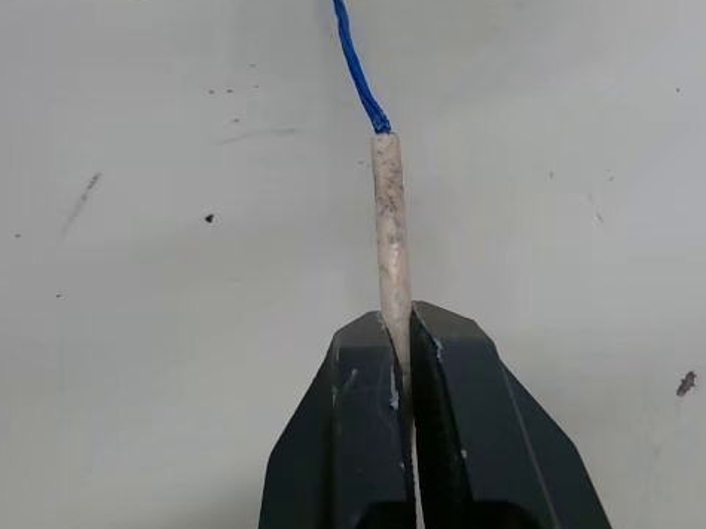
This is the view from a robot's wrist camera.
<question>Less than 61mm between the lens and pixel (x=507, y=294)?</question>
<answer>nope</answer>
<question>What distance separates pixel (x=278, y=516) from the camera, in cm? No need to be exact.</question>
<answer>6cm</answer>
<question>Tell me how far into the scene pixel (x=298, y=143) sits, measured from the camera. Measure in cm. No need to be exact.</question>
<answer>16cm</answer>
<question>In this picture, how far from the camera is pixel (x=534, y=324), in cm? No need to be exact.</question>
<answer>14cm</answer>
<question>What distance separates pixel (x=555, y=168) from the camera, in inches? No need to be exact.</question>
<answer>6in</answer>
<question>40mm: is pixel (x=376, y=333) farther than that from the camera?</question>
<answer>yep</answer>
